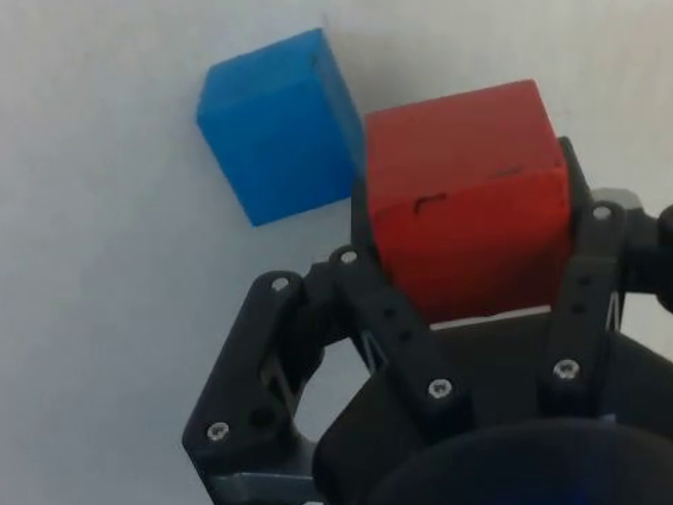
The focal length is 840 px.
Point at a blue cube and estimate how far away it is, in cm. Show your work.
Location: (277, 124)
Edge pixels: (253, 52), (310, 209)
Span in pixels = √((310 − 253)² + (209 − 52)²) = 167 px
Physical span ≈ 6.7 cm
Depth = focal length × physical span ÷ span in pixels = 840 × 6.7 ÷ 167 = 33.7 cm
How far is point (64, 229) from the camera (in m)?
0.394
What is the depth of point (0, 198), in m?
0.385
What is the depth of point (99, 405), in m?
0.463
